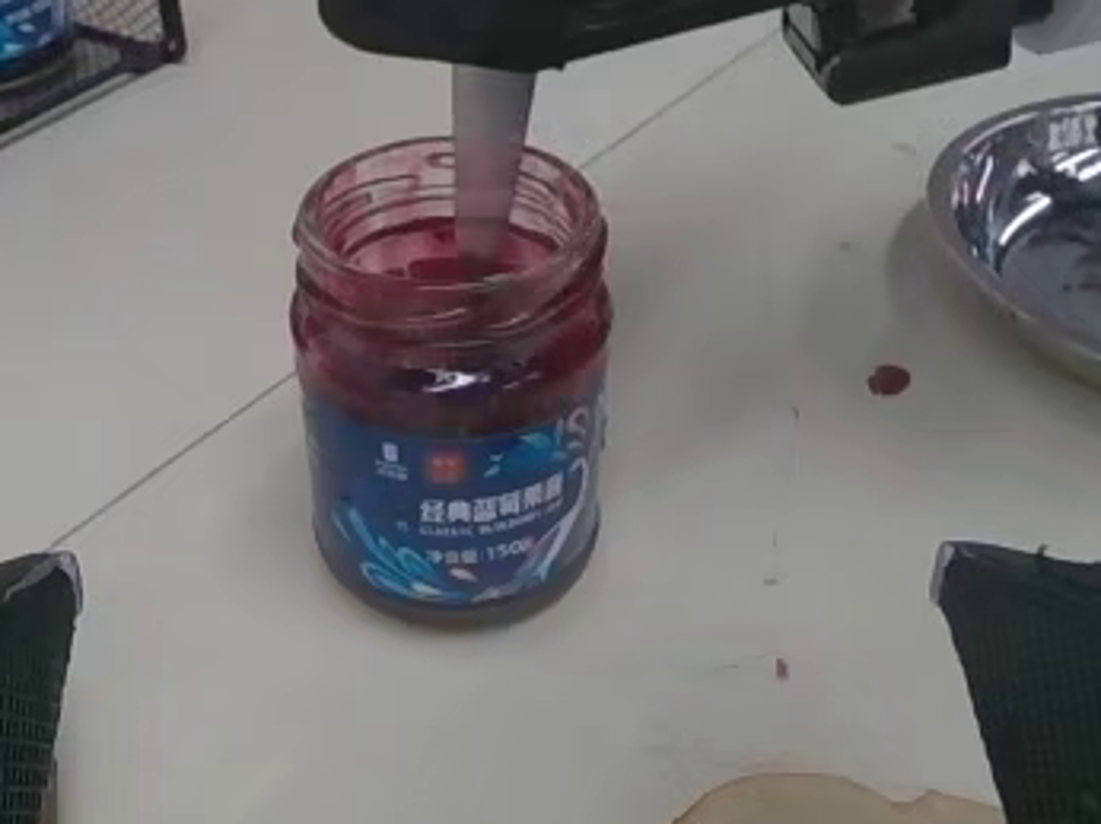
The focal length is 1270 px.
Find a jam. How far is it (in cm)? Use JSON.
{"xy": [447, 342], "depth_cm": 20.2}
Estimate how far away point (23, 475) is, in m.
0.295
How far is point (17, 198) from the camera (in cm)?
39.2
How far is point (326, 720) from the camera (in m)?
0.236
